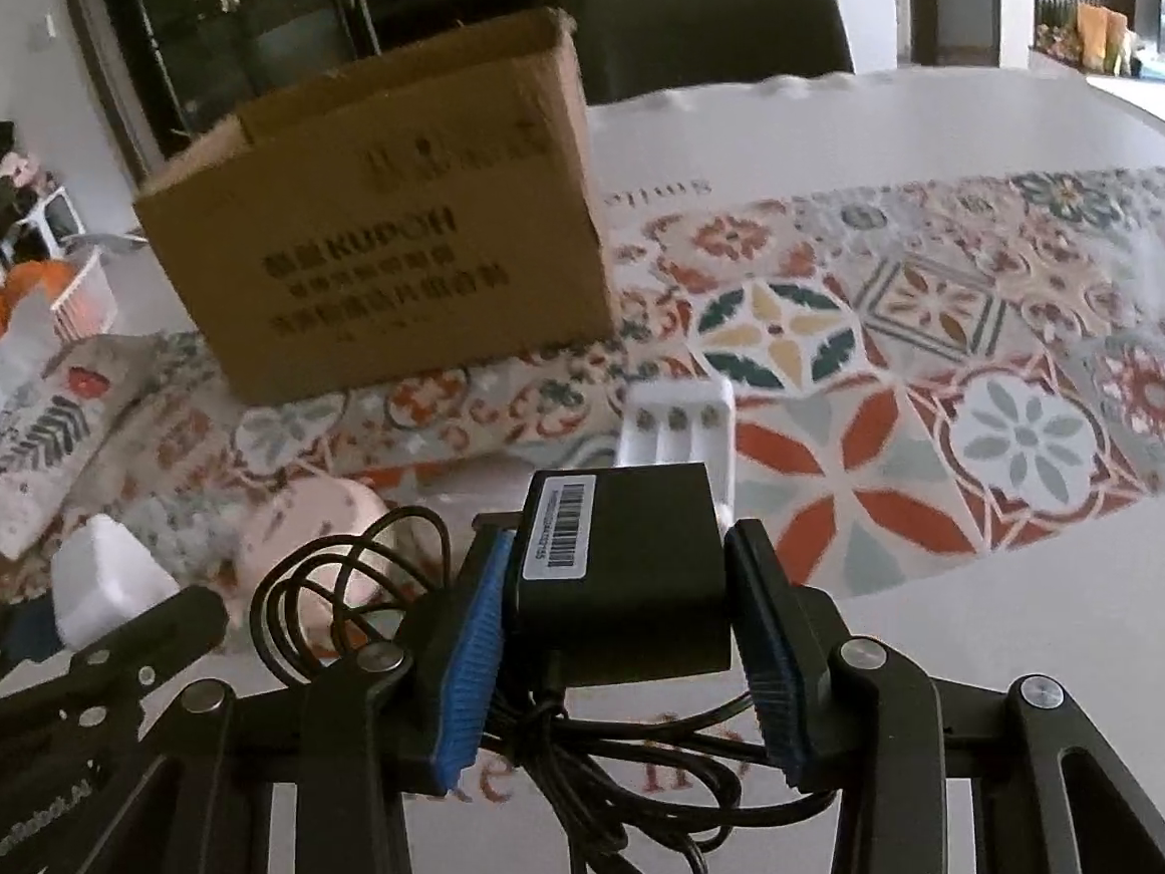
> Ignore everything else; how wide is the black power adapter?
3.8 centimetres.
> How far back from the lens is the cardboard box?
25.3 centimetres.
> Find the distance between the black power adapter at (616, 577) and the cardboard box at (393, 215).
20.8 centimetres.
